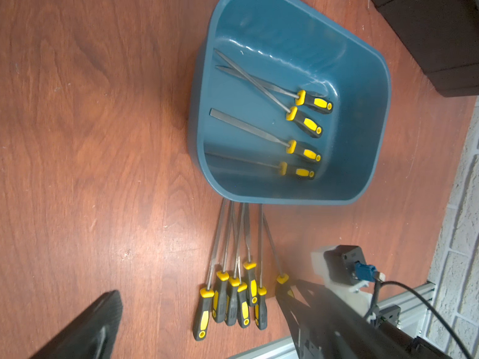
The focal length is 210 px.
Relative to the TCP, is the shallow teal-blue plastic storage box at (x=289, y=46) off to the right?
Yes.
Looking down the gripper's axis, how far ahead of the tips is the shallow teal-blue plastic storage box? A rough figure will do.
21 centimetres.
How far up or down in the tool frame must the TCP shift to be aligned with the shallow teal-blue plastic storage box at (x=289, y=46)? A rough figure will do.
Up by 11 centimetres.
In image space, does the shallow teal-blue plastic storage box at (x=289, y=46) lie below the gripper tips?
No.
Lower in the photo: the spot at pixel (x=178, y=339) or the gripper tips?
The spot at pixel (x=178, y=339).
